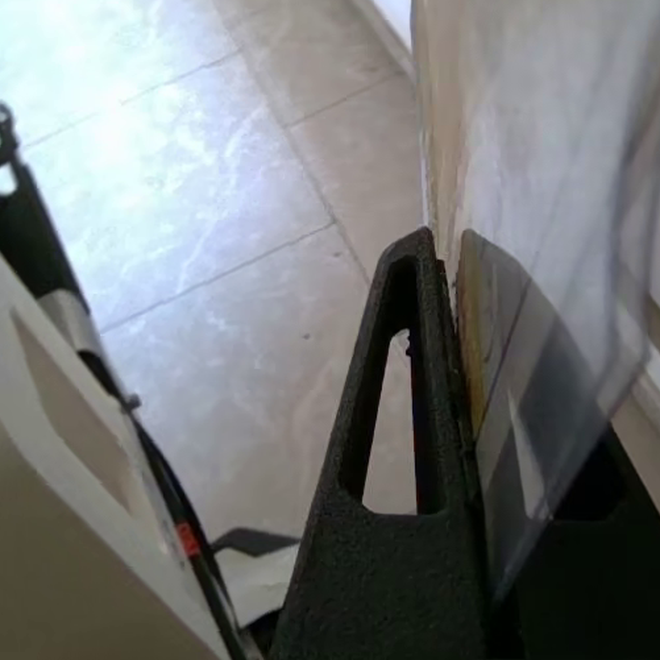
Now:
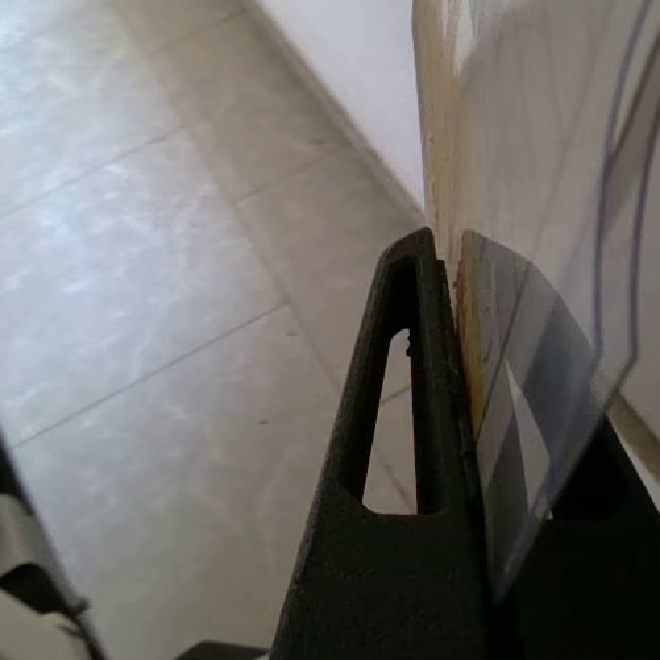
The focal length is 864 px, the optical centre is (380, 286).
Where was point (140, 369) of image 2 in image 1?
[187, 281]
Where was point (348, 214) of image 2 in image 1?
[397, 139]
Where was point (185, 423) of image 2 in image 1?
[228, 334]
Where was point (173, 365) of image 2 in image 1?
[219, 279]
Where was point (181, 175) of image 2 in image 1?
[235, 99]
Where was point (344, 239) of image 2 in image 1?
[394, 165]
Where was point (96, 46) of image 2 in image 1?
out of view
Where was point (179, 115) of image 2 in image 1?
[236, 41]
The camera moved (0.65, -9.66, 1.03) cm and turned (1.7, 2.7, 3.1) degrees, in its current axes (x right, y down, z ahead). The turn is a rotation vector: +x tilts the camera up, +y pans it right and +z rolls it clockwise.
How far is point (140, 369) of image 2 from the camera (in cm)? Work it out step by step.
In image 1: (187, 281)
Lens distortion: small
With the camera's turn undone = (187, 281) rotated by (-1.7, -2.7, -3.1) degrees = (144, 318)
Disparity in y = 318 − 369 = -51 px
Pixels from centre = 318 − 286 = 32 px
Depth = (focal length × move down − pixels from centre × move ahead) / disparity = (864 × (-9.66) − 32 × 1.03) / (-51) = (-8346.24 − 32.96) / (-51) = -8379.2 / (-51) = 164.3 cm
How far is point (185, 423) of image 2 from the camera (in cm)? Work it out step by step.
In image 1: (228, 334)
Lens distortion: small
With the camera's turn undone = (228, 334) rotated by (-1.7, -2.7, -3.1) degrees = (189, 370)
Disparity in y = 370 − 423 = -53 px
Pixels from centre = 370 − 286 = 84 px
Depth = (focal length × move down − pixels from centre × move ahead) / disparity = (864 × (-9.66) − 84 × 1.03) / (-53) = (-8346.24 − 86.52) / (-53) = -8432.76 / (-53) = 159.1 cm
